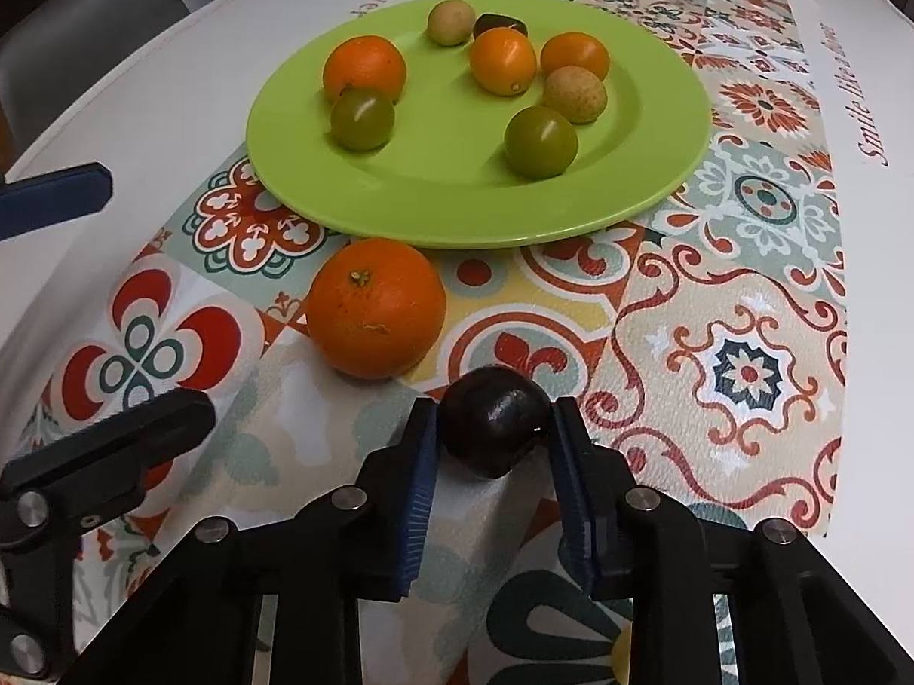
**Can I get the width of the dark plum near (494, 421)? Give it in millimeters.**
28 millimeters

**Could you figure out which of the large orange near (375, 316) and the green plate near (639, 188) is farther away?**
the green plate

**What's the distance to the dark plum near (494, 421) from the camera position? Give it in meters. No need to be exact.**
0.11 meters

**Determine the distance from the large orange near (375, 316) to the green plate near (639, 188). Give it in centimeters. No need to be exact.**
10 centimeters

